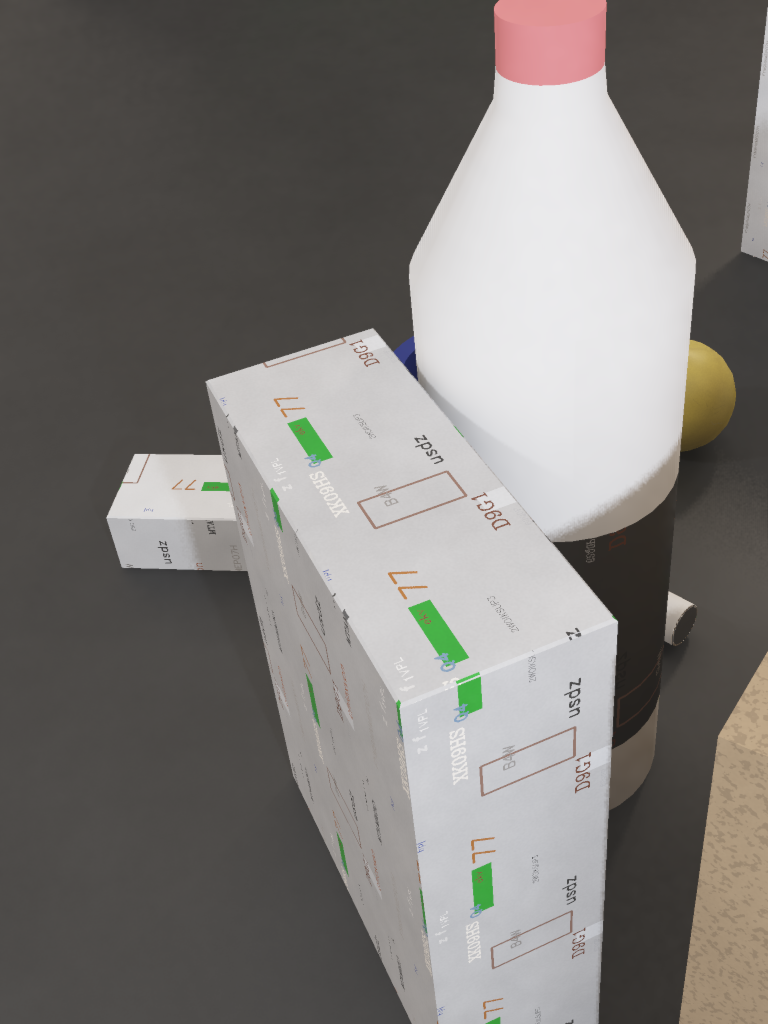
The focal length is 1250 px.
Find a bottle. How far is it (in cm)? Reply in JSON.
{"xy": [568, 333], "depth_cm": 35.5}
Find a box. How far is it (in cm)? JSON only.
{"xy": [428, 683], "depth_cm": 29.6}
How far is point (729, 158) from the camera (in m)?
0.926
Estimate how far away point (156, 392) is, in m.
0.764
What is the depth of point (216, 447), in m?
0.717
